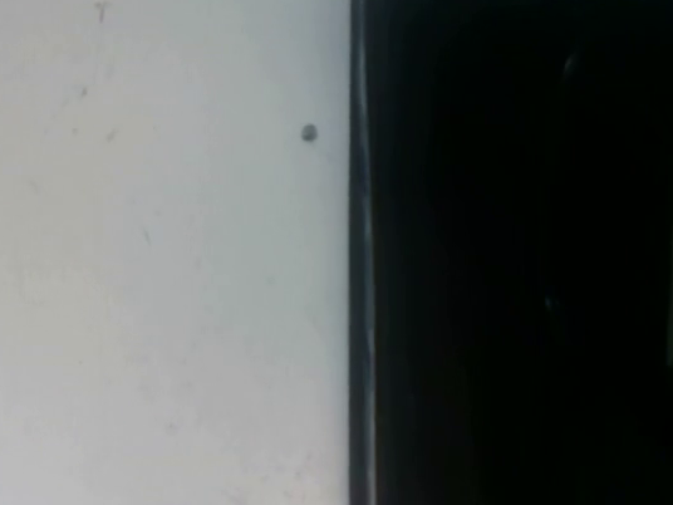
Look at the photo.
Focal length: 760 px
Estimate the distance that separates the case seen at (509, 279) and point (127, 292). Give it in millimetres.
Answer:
Close to 78 millimetres.
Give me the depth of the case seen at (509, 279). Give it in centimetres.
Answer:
Around 14.5 centimetres.
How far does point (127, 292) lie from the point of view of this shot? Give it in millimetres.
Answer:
The depth is 160 millimetres.
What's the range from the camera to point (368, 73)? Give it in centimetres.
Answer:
Maybe 14.6 centimetres.
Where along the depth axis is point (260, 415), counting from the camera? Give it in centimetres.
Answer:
I'd say 16.3 centimetres.
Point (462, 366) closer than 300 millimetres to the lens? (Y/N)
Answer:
Y
